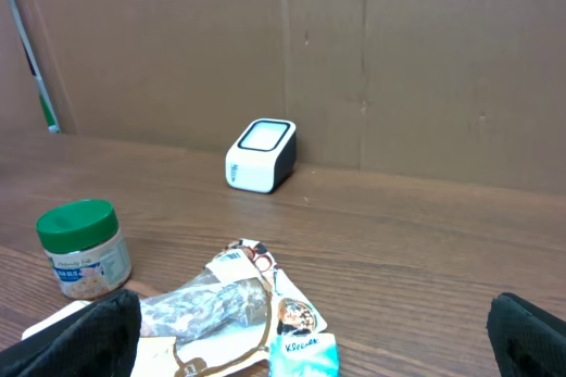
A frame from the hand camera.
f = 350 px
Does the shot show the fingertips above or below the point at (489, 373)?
above
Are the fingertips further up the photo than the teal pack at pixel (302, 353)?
yes
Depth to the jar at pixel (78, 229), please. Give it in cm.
32.5 cm
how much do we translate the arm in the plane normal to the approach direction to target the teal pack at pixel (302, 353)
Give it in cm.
left by 1.6 cm / down by 15.9 cm
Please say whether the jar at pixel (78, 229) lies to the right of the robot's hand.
no
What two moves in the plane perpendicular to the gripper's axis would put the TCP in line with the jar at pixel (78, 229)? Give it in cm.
left by 22.9 cm / down by 10.6 cm
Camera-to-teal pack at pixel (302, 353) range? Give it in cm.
26.6 cm
